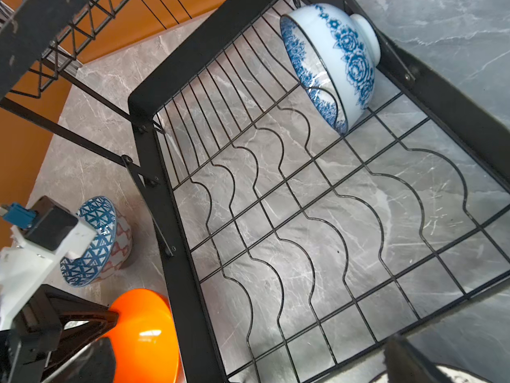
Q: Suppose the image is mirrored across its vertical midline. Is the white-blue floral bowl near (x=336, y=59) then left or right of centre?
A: left
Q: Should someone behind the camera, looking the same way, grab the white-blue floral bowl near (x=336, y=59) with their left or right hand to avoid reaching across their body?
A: right
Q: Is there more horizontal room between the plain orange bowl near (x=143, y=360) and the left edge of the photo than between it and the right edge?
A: no
